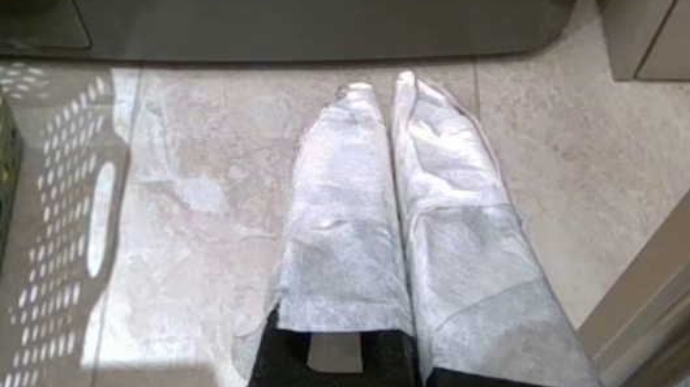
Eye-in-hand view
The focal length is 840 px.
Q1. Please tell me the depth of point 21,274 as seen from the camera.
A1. 750 mm

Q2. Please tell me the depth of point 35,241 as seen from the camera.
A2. 762 mm

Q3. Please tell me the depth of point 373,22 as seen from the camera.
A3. 765 mm

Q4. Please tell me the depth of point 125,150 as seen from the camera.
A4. 801 mm

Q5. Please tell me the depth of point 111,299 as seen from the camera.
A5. 739 mm

